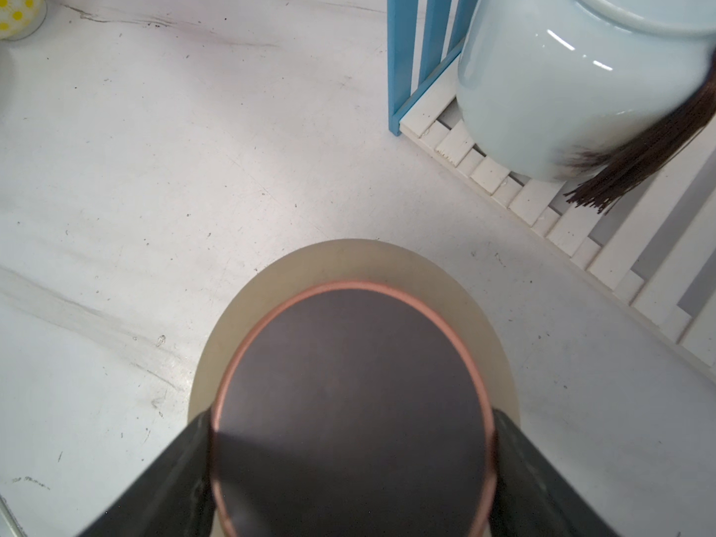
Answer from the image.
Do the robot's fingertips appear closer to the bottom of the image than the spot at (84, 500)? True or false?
False.
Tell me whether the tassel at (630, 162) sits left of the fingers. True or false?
False.
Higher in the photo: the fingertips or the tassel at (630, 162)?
The tassel at (630, 162).
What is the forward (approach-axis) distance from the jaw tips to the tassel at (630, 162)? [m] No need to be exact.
0.10 m.
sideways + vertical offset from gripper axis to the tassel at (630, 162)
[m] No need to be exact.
Right: 0.14 m, up: 0.05 m.
